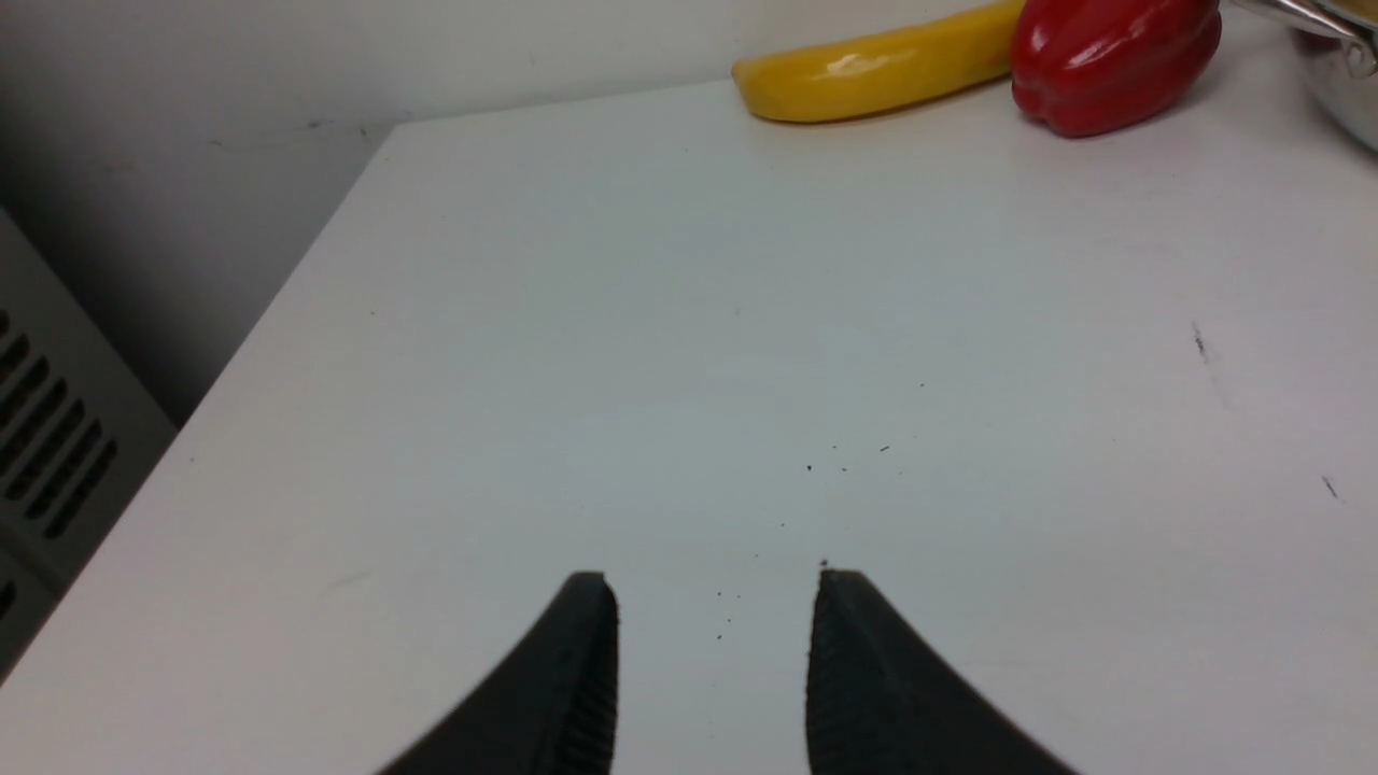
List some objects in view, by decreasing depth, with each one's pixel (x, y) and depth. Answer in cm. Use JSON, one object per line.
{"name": "yellow banana", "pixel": [889, 70], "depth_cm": 45.7}
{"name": "red bell pepper", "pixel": [1081, 68], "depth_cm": 40.5}

